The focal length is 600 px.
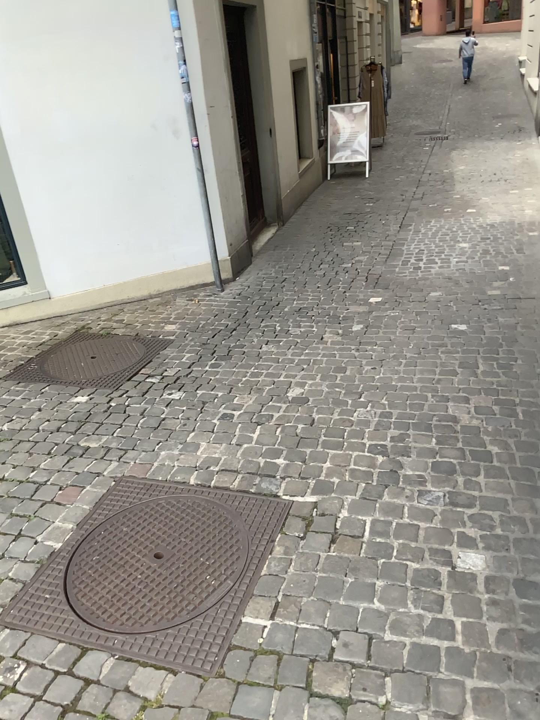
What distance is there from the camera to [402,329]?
3.94m

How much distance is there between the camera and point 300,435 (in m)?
2.82

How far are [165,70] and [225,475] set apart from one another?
10.9 feet

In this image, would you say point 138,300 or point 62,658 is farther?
point 138,300

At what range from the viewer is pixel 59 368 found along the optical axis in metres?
3.82

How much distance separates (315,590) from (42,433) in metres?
1.76

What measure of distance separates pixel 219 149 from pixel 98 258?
4.44 feet

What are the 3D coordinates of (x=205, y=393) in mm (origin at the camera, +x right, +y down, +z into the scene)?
(-352, 231, 3320)

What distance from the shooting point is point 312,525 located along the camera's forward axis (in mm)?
2227

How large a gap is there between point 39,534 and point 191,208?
3.23 m

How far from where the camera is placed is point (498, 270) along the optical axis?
4.89 meters

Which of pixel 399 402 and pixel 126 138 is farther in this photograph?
pixel 126 138

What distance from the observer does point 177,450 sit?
281 cm

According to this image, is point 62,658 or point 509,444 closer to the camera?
point 62,658

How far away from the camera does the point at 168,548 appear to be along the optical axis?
220 cm

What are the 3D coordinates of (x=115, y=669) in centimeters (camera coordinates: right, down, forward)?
(-45, 93, 176)

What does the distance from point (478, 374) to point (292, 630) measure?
75.6 inches

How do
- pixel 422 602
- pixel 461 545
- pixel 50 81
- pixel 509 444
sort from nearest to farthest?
pixel 422 602 < pixel 461 545 < pixel 509 444 < pixel 50 81

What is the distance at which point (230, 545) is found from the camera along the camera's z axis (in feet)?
7.17

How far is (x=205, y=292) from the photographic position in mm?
4996

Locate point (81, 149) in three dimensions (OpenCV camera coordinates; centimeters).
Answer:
(-138, -150, 441)

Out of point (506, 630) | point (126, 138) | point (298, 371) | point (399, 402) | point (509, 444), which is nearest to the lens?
point (506, 630)

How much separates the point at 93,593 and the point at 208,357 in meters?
1.94
